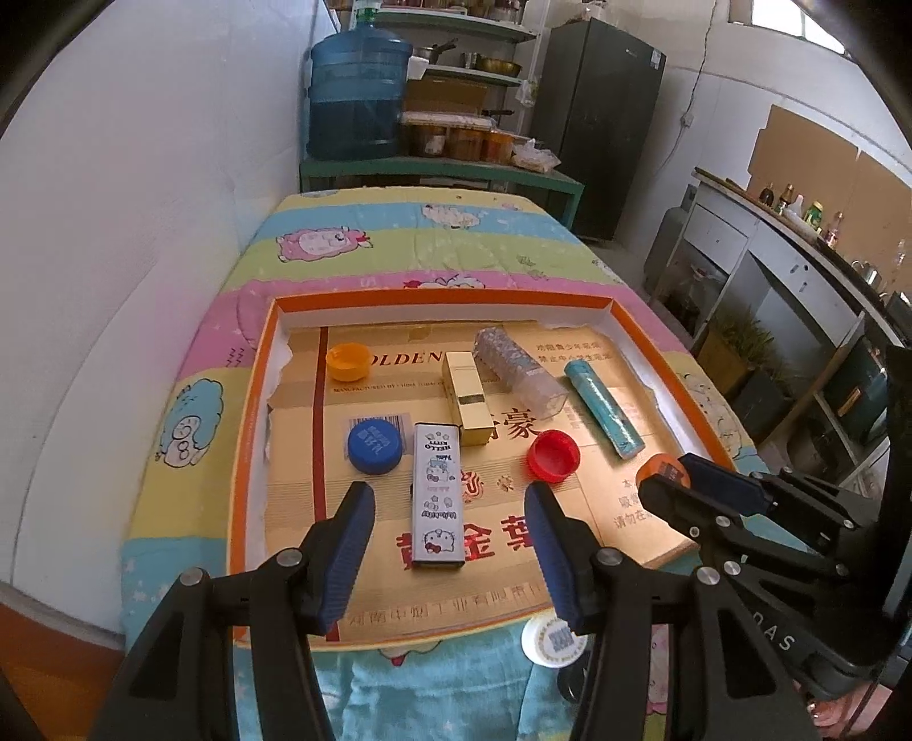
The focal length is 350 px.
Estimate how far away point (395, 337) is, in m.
0.264
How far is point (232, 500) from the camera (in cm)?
13.0
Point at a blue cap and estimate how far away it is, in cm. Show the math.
Pixel: (374, 446)
Endpoints: (373, 416), (377, 475)
Size in the image = √((377 - 373)² + (475 - 416)²) = 59 px
Actual size ≈ 3.2 cm
Depth = focal length × actual size / size in the image = 350 × 3.2 / 59 = 19.0 cm
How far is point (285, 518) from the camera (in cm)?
15.8
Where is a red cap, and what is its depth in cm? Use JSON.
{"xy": [553, 455], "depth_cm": 20.1}
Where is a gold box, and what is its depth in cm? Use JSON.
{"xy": [469, 397], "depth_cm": 20.4}
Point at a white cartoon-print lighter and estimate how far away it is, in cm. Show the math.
Pixel: (438, 496)
Endpoints: (412, 495), (461, 494)
Size in the image = √((461 - 412)² + (495 - 494)²) = 49 px
Actual size ≈ 2.5 cm
Depth = focal length × actual size / size in the image = 350 × 2.5 / 49 = 17.9 cm
